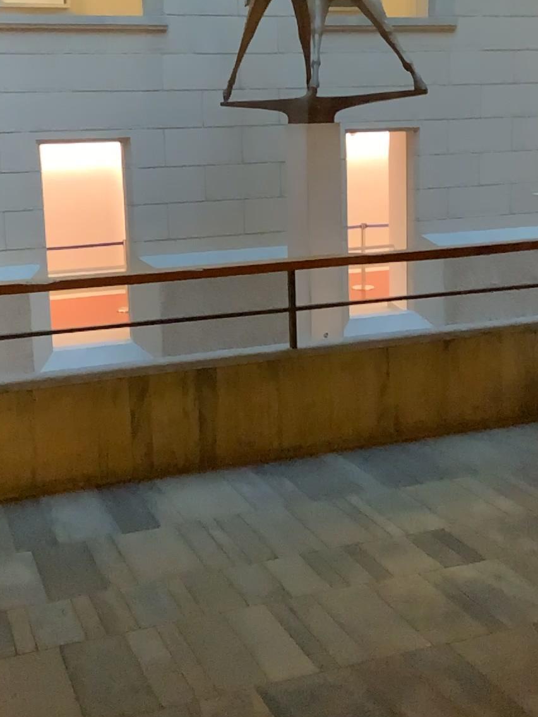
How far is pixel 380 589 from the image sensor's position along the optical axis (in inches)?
135

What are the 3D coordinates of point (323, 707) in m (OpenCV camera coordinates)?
(0.14, 0.93, 2.76)

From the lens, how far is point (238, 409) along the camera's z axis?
4731mm

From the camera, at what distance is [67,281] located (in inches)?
176

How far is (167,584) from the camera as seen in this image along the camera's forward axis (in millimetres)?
3505

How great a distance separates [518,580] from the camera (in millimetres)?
3465

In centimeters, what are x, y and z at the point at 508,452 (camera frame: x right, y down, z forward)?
(112, 44, 479)

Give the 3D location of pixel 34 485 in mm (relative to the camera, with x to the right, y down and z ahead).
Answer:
(-1023, 553, 4427)

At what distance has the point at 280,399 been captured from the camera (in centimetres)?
481

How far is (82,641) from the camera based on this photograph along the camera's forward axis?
3.13 metres

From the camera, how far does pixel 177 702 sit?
2.80 m

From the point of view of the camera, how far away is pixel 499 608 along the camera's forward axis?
327 centimetres
